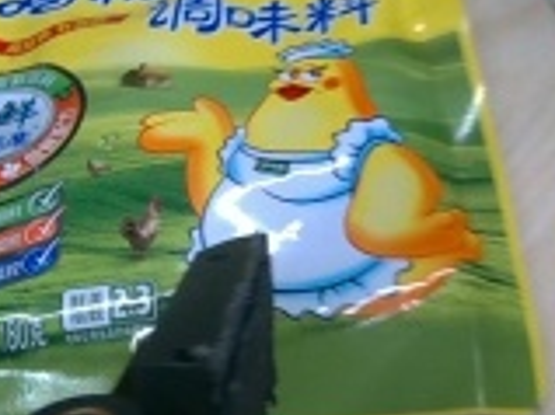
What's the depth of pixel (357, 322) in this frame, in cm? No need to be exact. 15 centimeters.
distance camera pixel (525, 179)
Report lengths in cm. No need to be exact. 18 centimeters.
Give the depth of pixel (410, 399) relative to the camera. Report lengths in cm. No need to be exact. 14 centimeters.
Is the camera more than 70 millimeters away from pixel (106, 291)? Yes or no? Yes.
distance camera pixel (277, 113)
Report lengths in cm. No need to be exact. 18 centimeters.
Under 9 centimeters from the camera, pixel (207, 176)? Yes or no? No.
